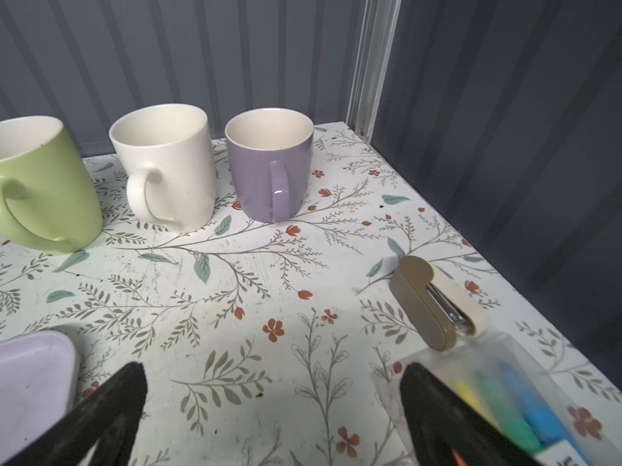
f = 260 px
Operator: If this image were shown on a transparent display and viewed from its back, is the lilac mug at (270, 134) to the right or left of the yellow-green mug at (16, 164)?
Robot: left
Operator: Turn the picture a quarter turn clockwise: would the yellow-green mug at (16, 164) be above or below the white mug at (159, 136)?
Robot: above
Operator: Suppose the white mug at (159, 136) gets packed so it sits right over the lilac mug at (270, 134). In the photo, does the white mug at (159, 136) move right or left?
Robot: right
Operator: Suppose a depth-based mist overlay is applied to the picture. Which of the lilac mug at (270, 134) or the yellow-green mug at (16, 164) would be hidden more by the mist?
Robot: the lilac mug
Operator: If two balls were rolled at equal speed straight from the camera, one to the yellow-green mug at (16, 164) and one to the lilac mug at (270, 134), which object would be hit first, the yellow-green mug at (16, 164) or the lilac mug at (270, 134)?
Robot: the yellow-green mug
